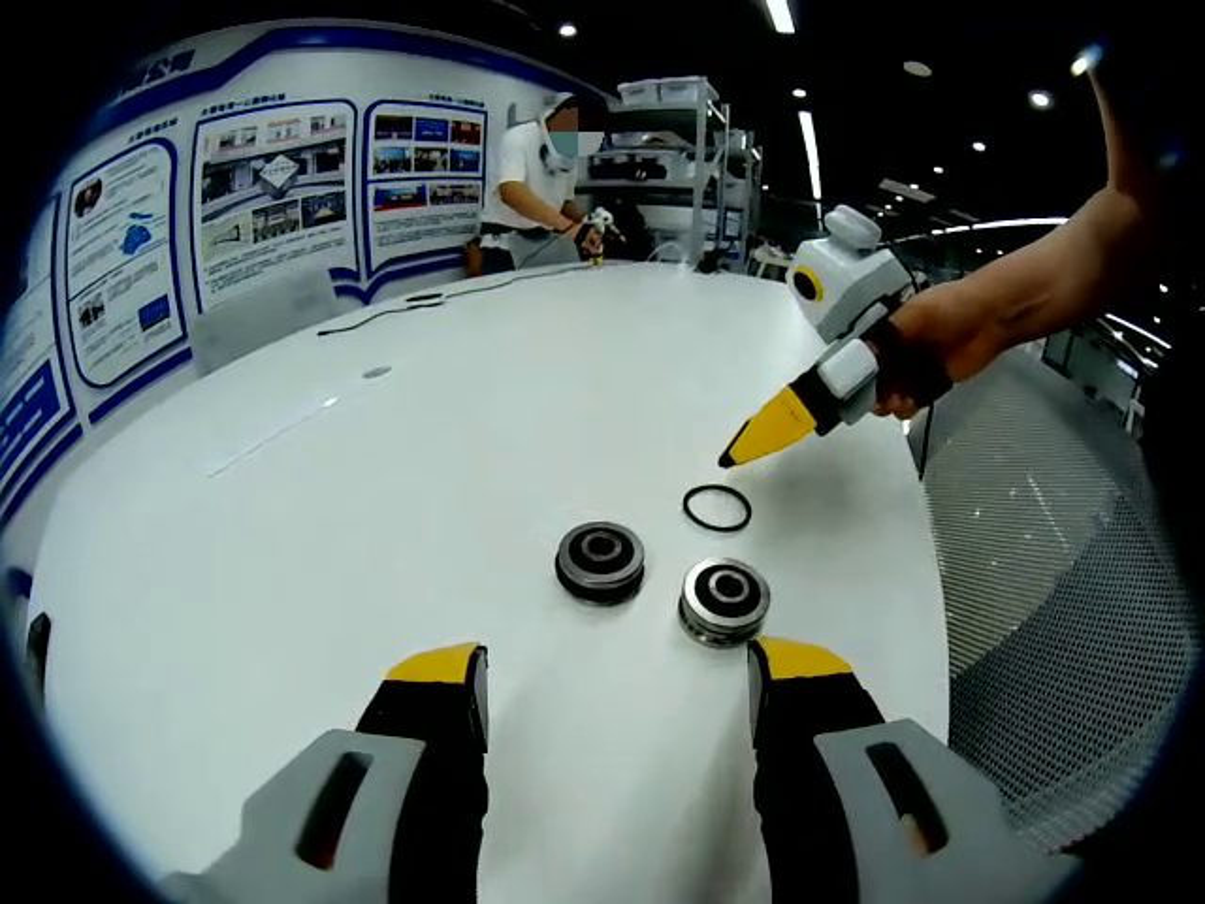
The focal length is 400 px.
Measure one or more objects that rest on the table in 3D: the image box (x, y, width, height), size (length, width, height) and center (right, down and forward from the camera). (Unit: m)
1. round metal bearing: [678, 557, 92, 91]; [0.039, 0.039, 0.021]; [0.055, 0.070, 0.169] m
2. round metal bearing: [555, 522, 89, 83]; [0.040, 0.038, 0.021]; [-0.001, 0.055, 0.191] m

